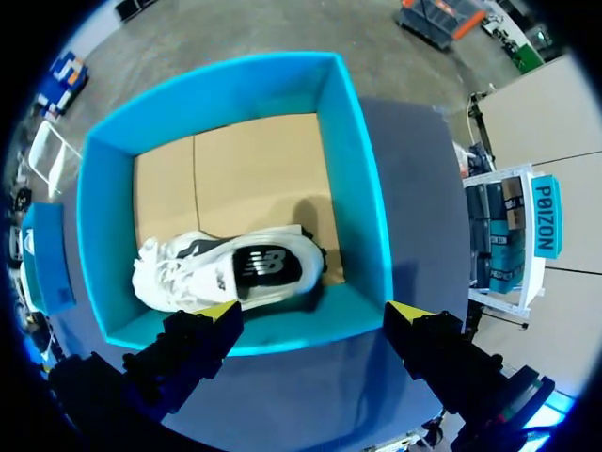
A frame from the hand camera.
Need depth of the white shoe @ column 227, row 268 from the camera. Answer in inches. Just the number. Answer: 7.0
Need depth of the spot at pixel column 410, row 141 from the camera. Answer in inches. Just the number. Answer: 12.8
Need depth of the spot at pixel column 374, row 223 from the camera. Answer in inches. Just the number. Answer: 6.9
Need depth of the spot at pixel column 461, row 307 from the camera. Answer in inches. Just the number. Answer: 14.0
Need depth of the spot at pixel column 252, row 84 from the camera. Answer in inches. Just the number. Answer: 7.4
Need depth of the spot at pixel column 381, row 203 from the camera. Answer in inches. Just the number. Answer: 6.6
